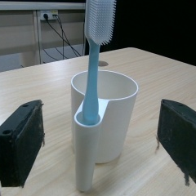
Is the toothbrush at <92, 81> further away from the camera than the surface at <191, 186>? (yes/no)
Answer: No.
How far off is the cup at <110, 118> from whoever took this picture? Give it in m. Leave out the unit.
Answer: 0.179
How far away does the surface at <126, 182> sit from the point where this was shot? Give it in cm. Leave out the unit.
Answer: 20.3
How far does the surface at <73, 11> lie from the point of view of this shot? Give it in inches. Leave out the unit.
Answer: 53.9
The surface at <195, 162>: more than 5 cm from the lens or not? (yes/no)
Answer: Yes.
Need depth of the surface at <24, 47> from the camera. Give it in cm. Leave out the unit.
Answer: 127.4
